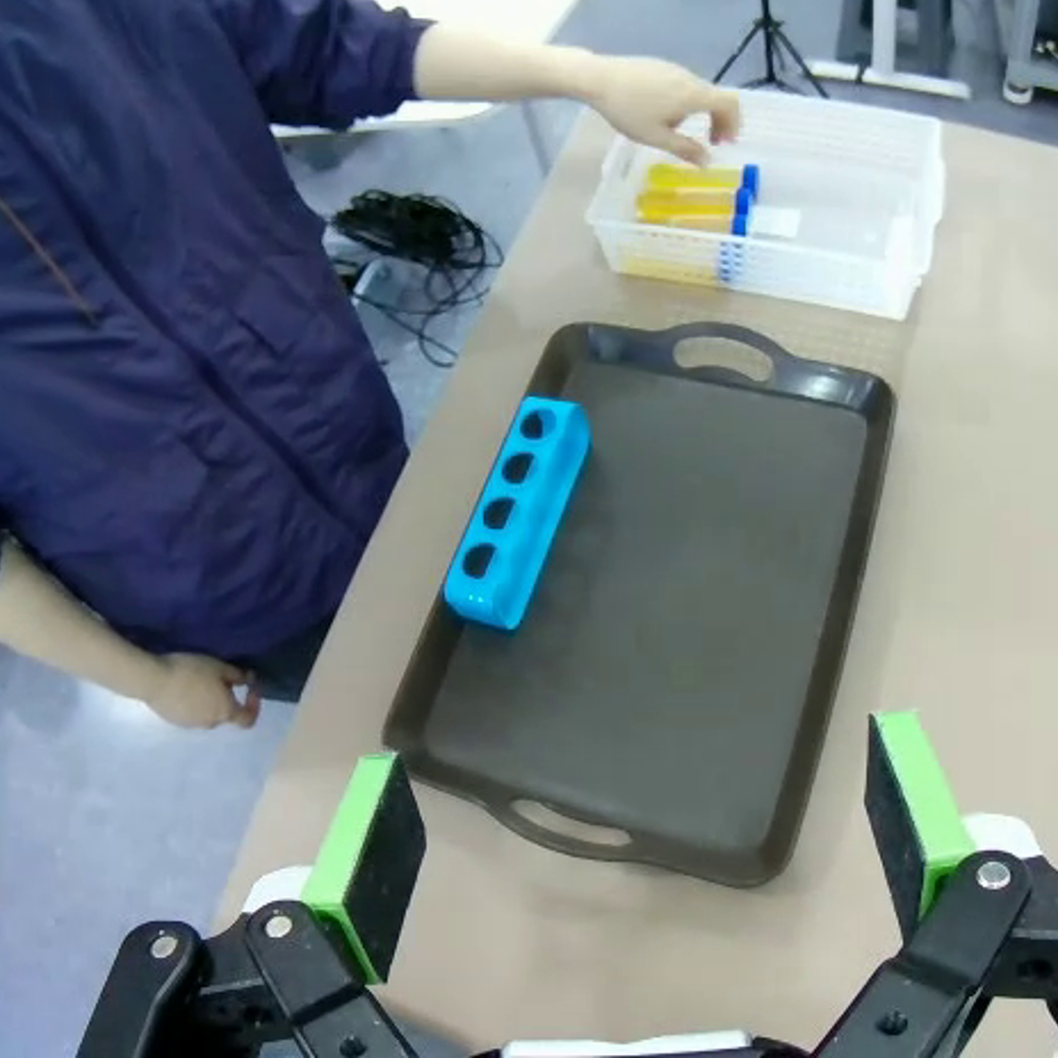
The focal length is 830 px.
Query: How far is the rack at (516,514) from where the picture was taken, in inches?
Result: 22.7 in
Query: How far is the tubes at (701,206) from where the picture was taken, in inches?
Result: 28.3 in
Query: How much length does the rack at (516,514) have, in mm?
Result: 175 mm
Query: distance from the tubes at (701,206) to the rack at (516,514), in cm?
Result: 35.8 cm
